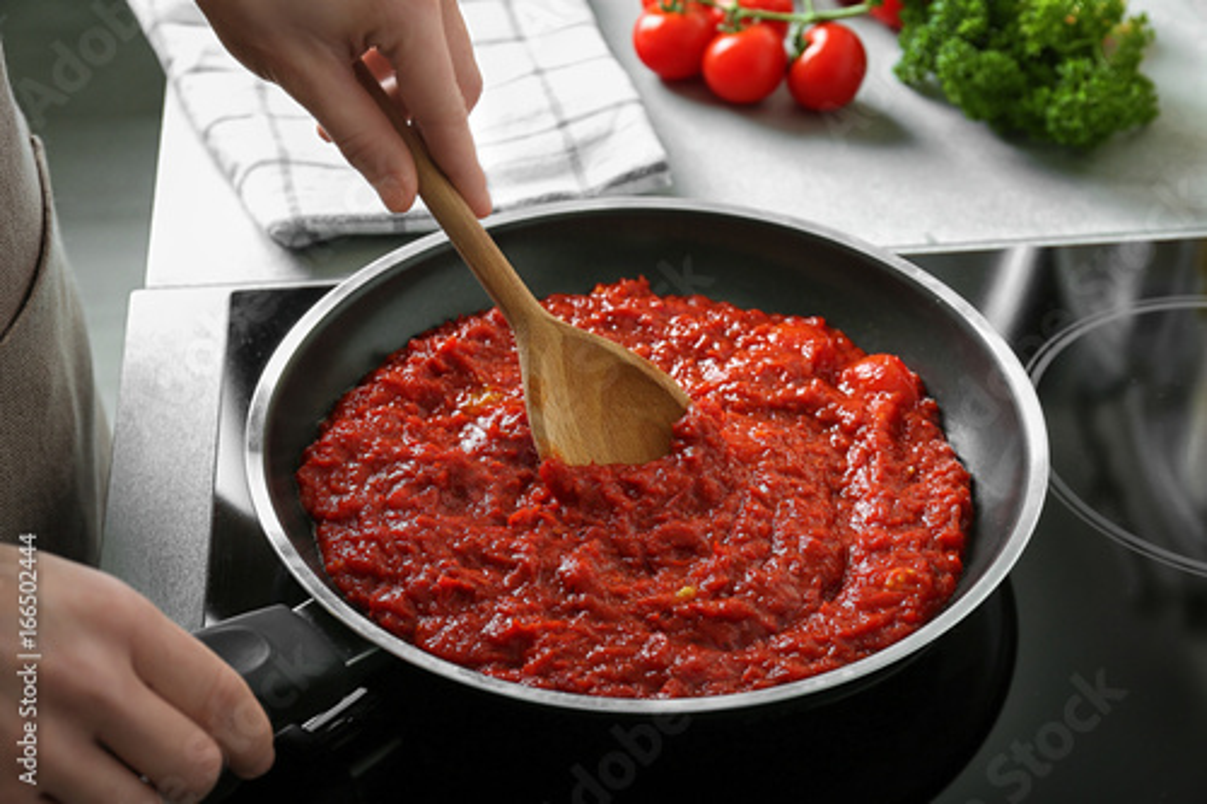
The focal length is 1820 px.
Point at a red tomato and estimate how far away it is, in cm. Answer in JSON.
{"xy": [829, 68], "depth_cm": 86.9}
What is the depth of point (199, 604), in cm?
60.8
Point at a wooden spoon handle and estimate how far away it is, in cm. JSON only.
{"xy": [457, 216], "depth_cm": 62.3}
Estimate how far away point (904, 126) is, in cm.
88.3
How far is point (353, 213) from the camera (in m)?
0.79
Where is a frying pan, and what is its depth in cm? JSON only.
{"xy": [669, 264], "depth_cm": 72.9}
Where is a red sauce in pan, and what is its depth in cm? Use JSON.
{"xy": [655, 542], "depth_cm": 61.4}
